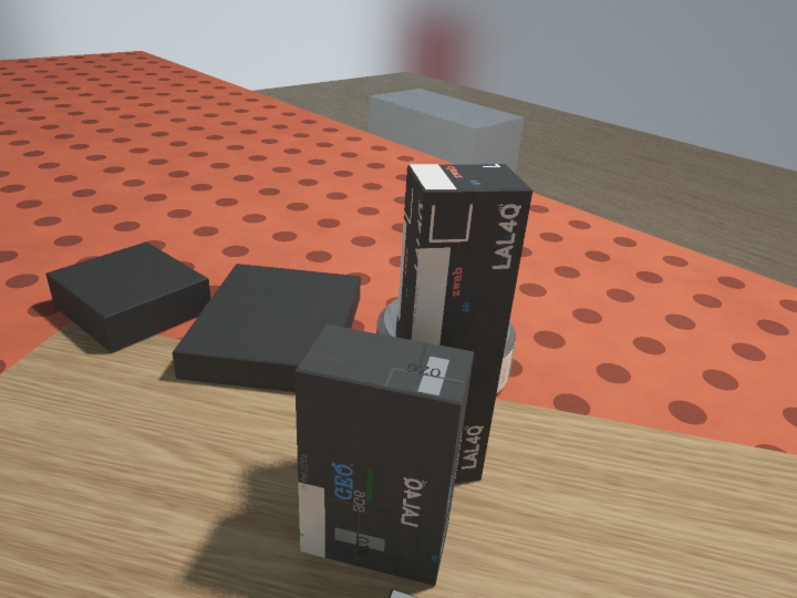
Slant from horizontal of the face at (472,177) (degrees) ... 0
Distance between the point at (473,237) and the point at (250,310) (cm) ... 20.5
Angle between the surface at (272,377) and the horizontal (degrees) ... 90
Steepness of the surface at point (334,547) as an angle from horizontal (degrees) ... 90
